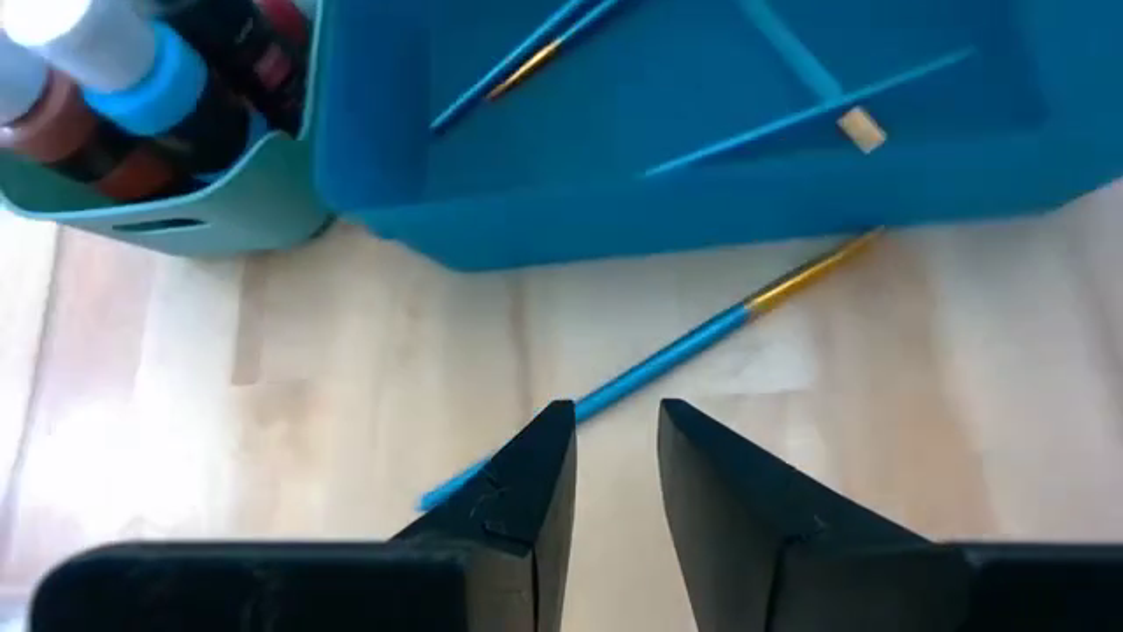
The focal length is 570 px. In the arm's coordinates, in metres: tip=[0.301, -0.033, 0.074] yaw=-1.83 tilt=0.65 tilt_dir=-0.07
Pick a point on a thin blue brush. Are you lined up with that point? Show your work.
Thin blue brush: at (704, 334)
Where the gripper would land if lowered vertically: (632, 450)
Error right in the picture ≈ 0.026 m
Error up in the picture ≈ 0.038 m
Picture right, in the arm's axes = (cos(yaw), sin(yaw)) = (cos(-1.83), sin(-1.83)) = (-0.256, -0.967)
Picture up, in the arm's axes = (-sin(yaw), cos(yaw)) = (0.967, -0.256)
Move = error right × picture right + error up × picture up = 0.026 × (-0.256, -0.967) + 0.038 × (0.967, -0.256) = (0.030, -0.035) m
New position = tip + move = (0.301, -0.033) + (0.030, -0.035) = (0.331, -0.068) m
Length of the move = √(0.030² + (-0.035)²) = 0.046 m
Lined up (within 0.02 m)? 0.046 ≥ 0.02, so no
